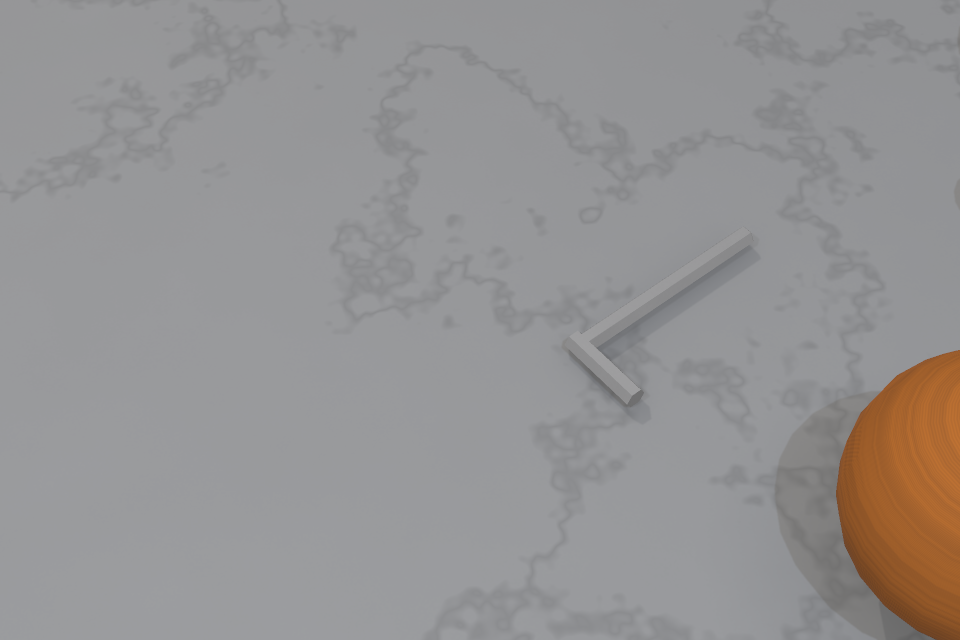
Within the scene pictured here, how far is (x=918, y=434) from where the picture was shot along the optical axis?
362 millimetres

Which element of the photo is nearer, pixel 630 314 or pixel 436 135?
pixel 630 314

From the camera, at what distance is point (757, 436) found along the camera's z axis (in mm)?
438

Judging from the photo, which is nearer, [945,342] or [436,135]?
[945,342]

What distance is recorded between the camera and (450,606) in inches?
15.97

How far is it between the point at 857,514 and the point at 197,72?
0.921 feet

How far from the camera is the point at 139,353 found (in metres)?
0.46

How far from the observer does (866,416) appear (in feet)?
1.25

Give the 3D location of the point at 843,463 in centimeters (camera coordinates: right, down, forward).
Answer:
(9.1, 3.6, 38.6)

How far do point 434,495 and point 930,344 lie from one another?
0.16 m

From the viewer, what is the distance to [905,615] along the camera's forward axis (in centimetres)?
37.5

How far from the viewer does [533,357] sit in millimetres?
456

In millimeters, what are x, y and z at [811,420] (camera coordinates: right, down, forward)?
(95, 29, 441)

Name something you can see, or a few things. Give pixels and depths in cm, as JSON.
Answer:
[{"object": "hex key", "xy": [641, 308], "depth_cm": 46.0}]

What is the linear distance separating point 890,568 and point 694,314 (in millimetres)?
121

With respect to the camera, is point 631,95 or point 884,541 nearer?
point 884,541

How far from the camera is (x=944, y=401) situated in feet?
1.20

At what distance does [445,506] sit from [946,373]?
0.14 meters
